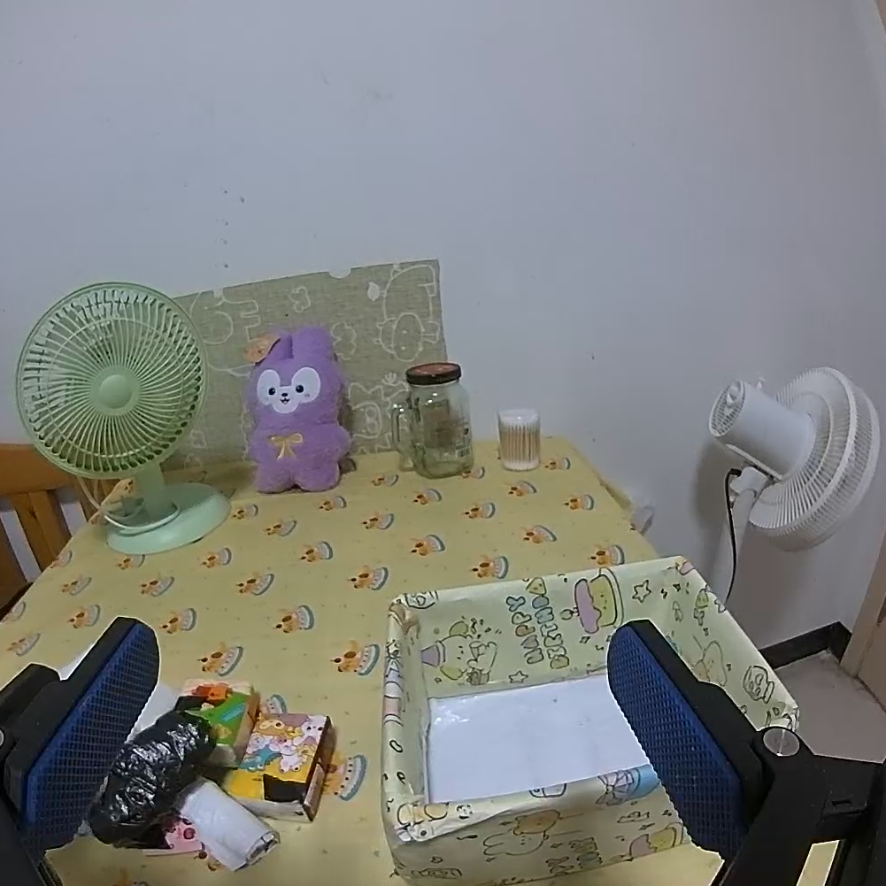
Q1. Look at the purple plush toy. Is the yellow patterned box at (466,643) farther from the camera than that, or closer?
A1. closer

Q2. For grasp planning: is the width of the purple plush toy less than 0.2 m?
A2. yes

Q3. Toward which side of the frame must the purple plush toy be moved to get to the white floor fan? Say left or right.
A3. right

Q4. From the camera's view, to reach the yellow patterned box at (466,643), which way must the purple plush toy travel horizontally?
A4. right

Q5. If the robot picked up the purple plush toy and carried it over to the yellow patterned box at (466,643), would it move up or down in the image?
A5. down

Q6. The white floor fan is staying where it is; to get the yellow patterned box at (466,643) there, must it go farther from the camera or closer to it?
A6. farther

